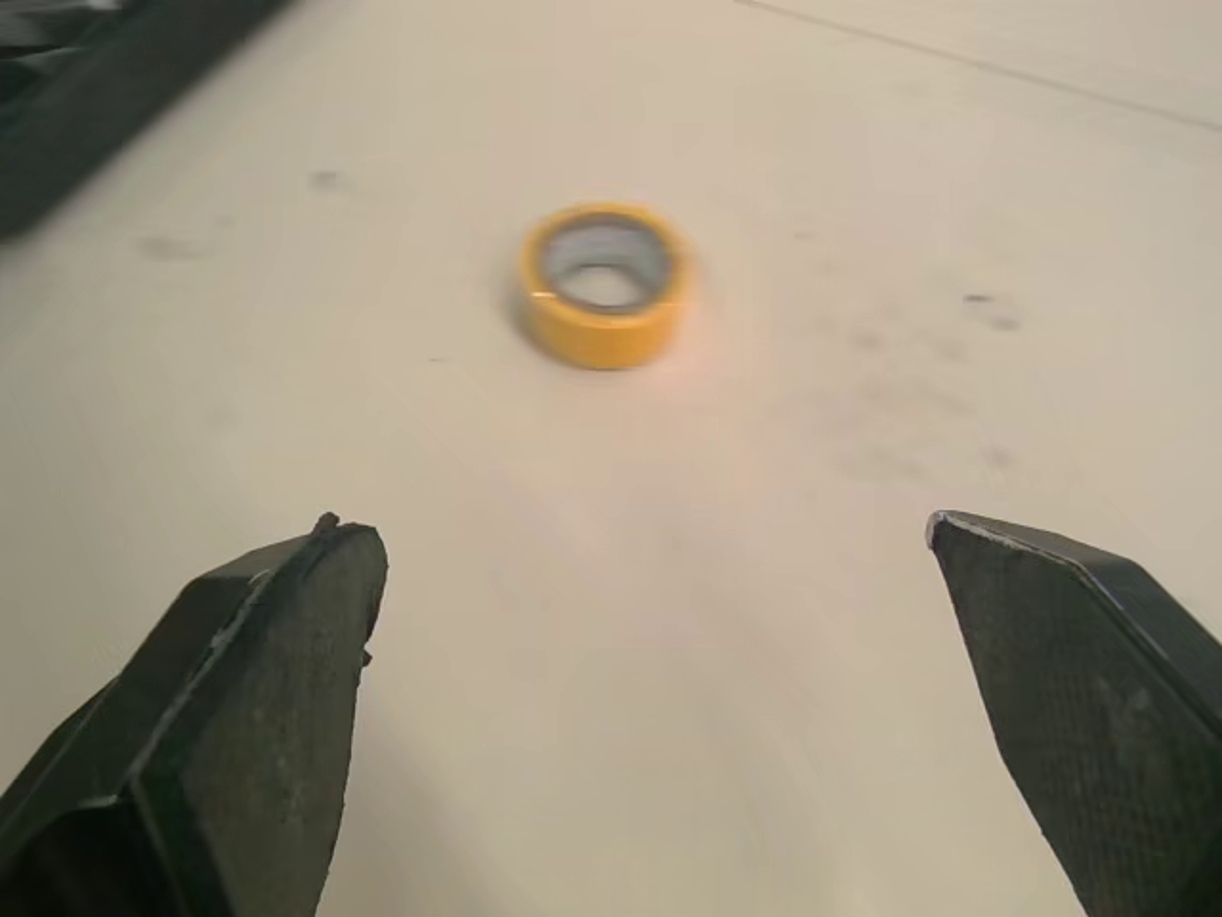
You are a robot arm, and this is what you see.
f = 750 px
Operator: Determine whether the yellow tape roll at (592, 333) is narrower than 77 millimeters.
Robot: Yes.
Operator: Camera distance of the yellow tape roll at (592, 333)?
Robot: 196 millimeters.
